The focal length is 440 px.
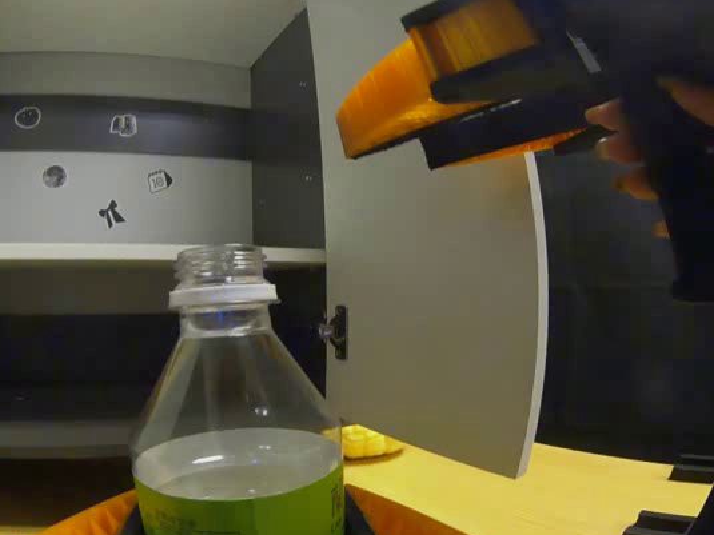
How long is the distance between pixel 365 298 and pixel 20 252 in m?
0.32

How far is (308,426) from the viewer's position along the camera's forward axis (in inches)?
4.18

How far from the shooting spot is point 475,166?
312mm

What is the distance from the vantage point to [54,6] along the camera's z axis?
1.322 ft

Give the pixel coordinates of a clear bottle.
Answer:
(242,496)

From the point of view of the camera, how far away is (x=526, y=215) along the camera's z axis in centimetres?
28.0

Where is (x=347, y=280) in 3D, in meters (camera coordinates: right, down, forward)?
(-0.009, 0.015, 0.439)

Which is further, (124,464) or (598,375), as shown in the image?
(598,375)

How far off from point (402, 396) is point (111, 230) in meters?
0.52

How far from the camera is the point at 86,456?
299 mm

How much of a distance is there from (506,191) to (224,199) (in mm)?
531

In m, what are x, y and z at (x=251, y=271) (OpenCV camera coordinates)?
(-0.029, 0.001, 0.117)

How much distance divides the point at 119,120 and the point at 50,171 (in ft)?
0.50

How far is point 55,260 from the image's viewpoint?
0.999ft

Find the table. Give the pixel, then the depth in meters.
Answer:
[566, 490], 0.443 meters

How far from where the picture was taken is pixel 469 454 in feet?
0.99

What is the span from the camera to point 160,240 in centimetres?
63.2

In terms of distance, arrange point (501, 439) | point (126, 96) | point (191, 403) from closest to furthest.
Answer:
1. point (191, 403)
2. point (501, 439)
3. point (126, 96)
